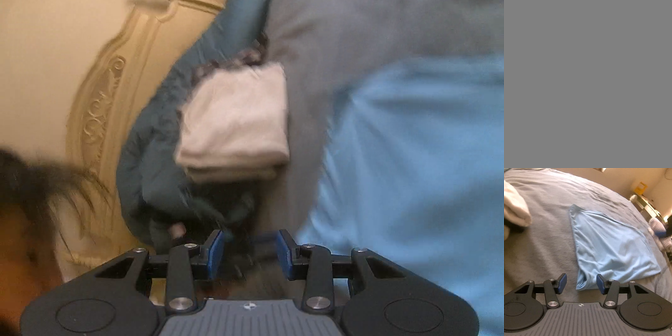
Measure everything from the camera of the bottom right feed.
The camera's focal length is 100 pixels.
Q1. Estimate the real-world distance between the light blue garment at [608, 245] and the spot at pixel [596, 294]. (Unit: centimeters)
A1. 15.5 cm

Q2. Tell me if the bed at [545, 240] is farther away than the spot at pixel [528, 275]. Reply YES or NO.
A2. YES

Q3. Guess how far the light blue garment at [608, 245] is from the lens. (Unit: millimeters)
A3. 296 mm

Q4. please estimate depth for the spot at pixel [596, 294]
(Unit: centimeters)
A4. 20.1 cm

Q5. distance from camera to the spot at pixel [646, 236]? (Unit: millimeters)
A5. 580 mm

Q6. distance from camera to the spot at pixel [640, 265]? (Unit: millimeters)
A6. 343 mm

